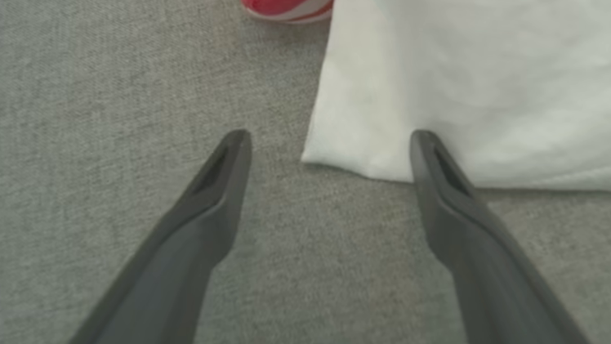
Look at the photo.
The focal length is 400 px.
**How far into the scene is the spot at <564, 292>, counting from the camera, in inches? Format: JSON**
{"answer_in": 4.1}

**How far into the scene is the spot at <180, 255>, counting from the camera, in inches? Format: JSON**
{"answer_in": 2.9}

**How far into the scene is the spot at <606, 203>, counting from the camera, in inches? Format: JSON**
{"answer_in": 4.2}

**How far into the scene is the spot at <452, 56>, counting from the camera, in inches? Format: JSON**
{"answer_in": 3.4}

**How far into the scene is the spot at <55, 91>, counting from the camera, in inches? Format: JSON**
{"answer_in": 5.1}

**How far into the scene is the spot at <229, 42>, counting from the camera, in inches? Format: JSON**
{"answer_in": 5.0}

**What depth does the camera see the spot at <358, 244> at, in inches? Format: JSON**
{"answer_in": 4.3}

